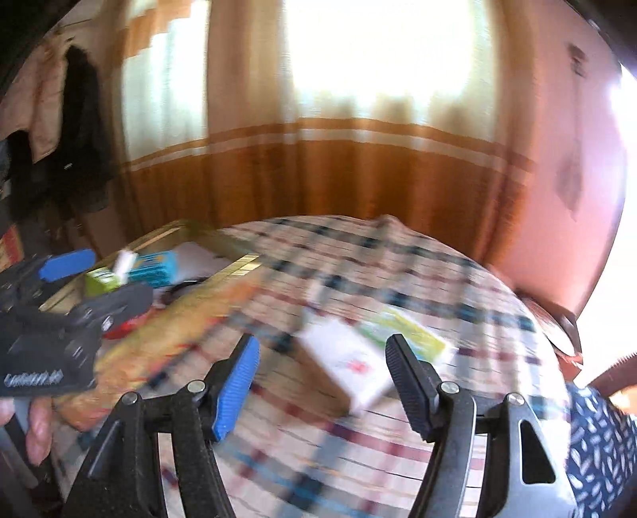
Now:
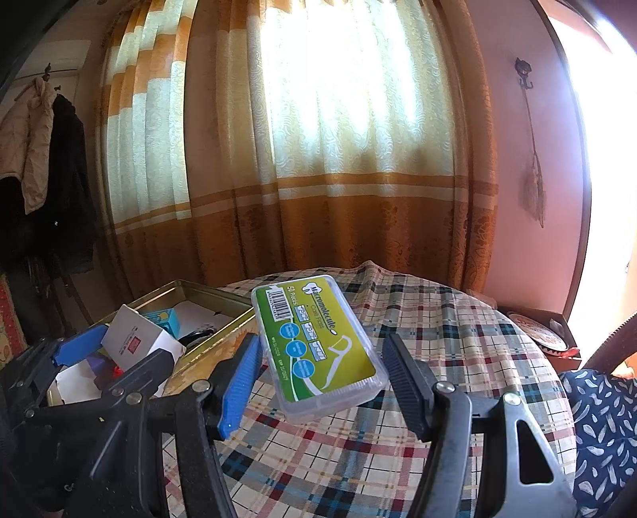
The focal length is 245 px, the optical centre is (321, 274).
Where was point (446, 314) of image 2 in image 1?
[465, 291]
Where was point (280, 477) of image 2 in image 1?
[256, 456]
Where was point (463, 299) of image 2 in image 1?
[485, 277]
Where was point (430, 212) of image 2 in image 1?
[461, 175]
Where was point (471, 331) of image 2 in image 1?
[487, 317]
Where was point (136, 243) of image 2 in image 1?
[151, 180]
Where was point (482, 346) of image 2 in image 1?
[495, 337]
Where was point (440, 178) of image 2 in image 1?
[477, 142]
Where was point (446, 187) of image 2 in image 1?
[482, 152]
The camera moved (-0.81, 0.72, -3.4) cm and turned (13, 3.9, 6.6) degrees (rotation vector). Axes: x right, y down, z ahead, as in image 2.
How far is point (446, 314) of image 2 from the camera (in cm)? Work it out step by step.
Match in image 1: (465, 291)
Lens distortion: too large to triangulate
Estimated depth ≈ 29.7 cm
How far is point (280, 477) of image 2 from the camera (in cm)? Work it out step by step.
Match in image 1: (256, 456)
Lens distortion: too large to triangulate
Estimated depth ≈ 13.2 cm
